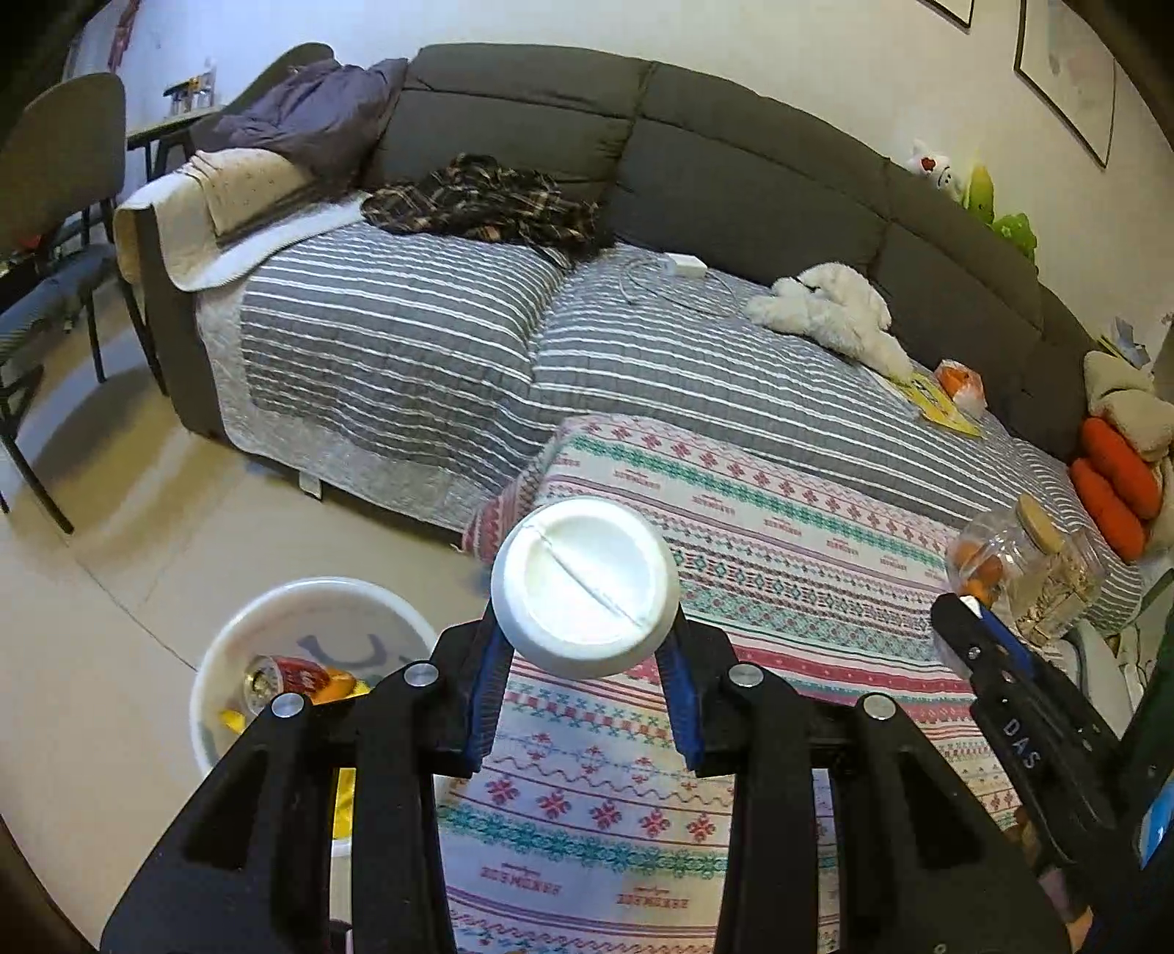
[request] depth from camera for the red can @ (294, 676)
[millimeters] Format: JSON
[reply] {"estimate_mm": 232}
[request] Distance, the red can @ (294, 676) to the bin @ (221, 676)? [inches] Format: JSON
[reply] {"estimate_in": 2.2}
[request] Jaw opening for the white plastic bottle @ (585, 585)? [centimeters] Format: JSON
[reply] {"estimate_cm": 4.1}
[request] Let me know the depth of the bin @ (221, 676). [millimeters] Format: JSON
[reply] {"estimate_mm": 204}
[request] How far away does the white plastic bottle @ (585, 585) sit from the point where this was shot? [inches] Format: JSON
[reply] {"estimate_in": 3.8}
